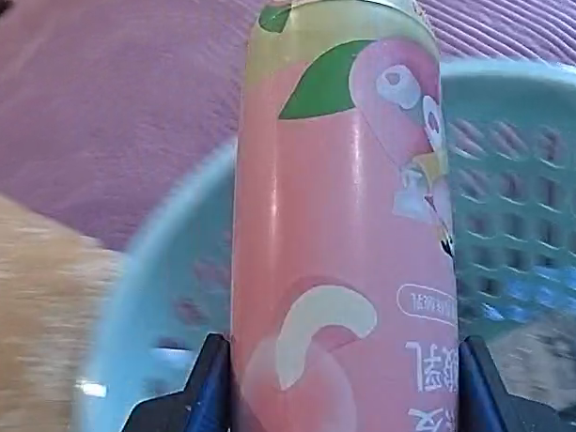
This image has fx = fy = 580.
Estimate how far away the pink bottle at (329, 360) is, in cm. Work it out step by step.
True span ≈ 4.3 cm
Edge pixels: (230, 360), (457, 360)
Span in the image = 457 - 230 = 227 px
Depth = focal length * true span / span in the image = 580 * 4.3 / 227 = 11.0 cm
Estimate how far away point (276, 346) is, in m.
0.102
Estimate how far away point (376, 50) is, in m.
0.126
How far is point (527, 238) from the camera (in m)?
0.304
